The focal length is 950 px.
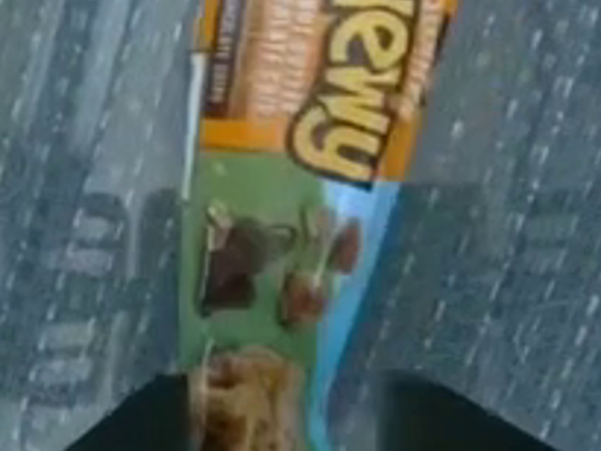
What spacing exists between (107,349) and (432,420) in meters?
0.068

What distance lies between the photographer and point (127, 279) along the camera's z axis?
144 millimetres

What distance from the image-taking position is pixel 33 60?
5.55 inches

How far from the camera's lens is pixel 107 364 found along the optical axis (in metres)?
0.145

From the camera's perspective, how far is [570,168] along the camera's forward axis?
0.143 m

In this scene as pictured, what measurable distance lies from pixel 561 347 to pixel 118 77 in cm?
7.7

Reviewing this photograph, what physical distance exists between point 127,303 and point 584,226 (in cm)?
6.8

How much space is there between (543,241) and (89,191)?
0.222ft

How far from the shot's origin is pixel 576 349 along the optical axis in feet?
0.478

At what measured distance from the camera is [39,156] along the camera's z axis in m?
0.142

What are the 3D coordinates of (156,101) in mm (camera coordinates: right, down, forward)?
(-22, -19, 142)

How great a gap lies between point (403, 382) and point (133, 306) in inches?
2.11

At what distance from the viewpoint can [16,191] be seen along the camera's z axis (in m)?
0.143

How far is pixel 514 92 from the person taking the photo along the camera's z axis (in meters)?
0.142

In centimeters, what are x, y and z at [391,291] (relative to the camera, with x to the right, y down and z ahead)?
(1.3, 1.0, 14.4)

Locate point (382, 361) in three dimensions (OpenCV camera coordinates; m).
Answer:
(0.012, 0.020, 0.144)

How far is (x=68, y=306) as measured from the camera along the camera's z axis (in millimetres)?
144

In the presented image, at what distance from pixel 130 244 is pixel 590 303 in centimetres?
6.8
